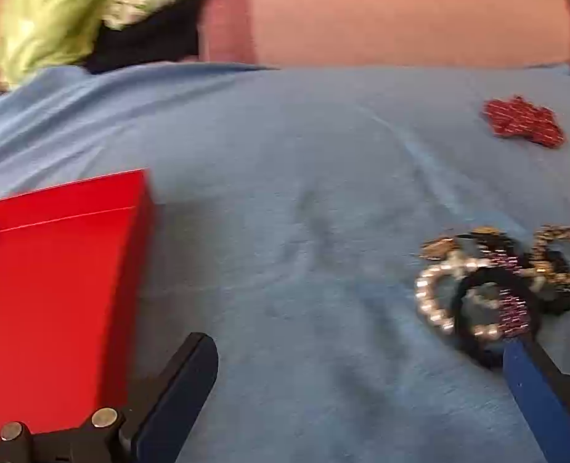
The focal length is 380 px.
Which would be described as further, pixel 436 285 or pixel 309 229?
pixel 309 229

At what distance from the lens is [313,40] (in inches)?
23.30

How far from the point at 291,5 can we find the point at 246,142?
1.117 ft

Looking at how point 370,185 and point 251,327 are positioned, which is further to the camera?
point 370,185

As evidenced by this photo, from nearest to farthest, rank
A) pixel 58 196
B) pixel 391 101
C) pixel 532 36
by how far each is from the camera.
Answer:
pixel 58 196 → pixel 391 101 → pixel 532 36

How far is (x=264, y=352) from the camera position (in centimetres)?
20.8

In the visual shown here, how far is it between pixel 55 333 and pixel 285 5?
1.929ft

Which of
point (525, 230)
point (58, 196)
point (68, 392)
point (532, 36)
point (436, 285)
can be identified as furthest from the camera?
point (532, 36)

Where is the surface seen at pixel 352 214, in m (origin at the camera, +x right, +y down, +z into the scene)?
(0.052, -0.013, 0.293)

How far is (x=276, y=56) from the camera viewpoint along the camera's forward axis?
1.999 ft

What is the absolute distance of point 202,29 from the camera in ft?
2.069

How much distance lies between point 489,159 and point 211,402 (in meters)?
0.334

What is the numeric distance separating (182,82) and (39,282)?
40.4cm

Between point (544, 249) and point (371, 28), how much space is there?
50.9cm

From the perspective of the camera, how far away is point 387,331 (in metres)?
0.208

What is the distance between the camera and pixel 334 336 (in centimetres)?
21.0

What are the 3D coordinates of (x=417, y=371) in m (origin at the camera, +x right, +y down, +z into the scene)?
(0.069, 0.076, 0.185)

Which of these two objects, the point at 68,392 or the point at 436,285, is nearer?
the point at 68,392

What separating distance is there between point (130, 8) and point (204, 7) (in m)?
0.144

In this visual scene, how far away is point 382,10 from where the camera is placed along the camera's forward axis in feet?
1.838

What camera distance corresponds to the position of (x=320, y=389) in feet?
0.610

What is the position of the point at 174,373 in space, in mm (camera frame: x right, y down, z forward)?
(-30, 36, 90)

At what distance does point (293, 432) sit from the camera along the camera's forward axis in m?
0.169
